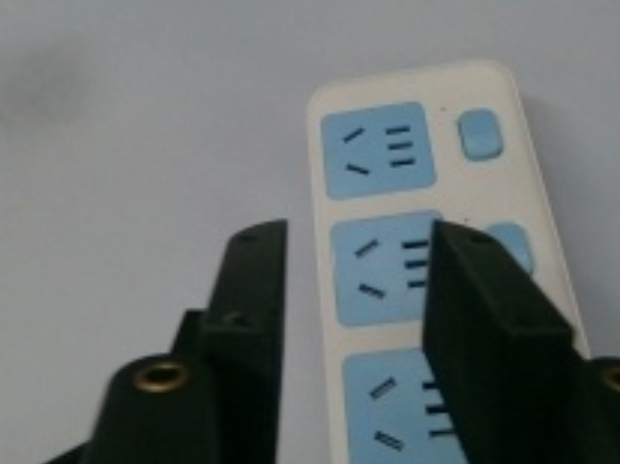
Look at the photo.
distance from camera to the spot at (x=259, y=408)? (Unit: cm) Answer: about 7.6 cm
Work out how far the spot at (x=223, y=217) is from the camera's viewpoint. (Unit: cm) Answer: about 23.9 cm
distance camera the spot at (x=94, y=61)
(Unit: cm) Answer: about 28.9 cm
